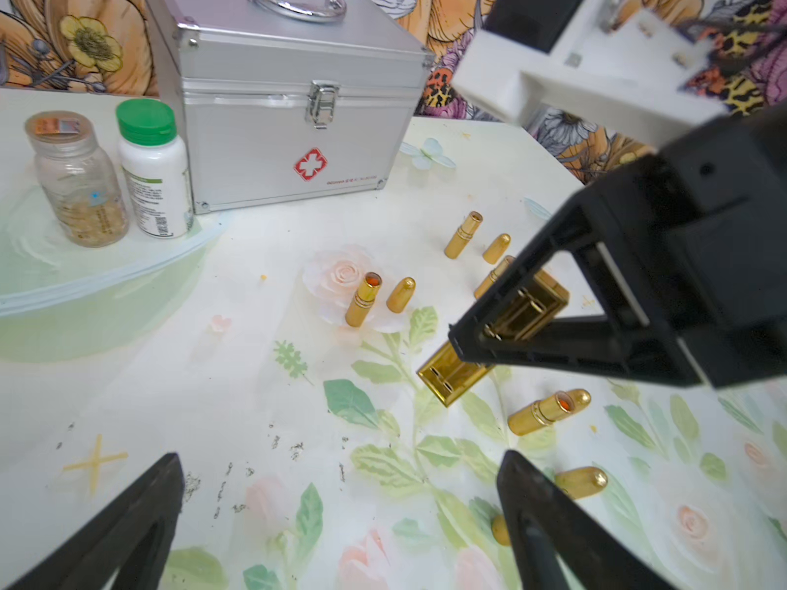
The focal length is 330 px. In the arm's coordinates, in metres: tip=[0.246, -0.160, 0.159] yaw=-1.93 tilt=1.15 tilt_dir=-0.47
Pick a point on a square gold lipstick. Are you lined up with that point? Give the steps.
Square gold lipstick: pixel (449, 381)
Going straight down, the gripper lands at: (285, 523)
Gap right in the picture ≈ 0.065 m
Gap up in the picture ≈ 0.049 m
Picture right, in the arm's axes = (cos(yaw), sin(yaw)) = (cos(-1.93), sin(-1.93)) = (-0.352, -0.936)
Picture up, in the arm's axes = (-sin(yaw), cos(yaw)) = (0.936, -0.352)
Move = gap right × picture right + gap up × picture up = 0.065 × (-0.352, -0.936) + 0.049 × (0.936, -0.352) = (0.023, -0.078) m
New position = tip + move = (0.246, -0.160) + (0.023, -0.078) = (0.269, -0.238) m
Distance to move = √(0.023² + (-0.078)²) = 0.081 m
Lined up (within 0.02 m)? 0.081 ≥ 0.02, so no
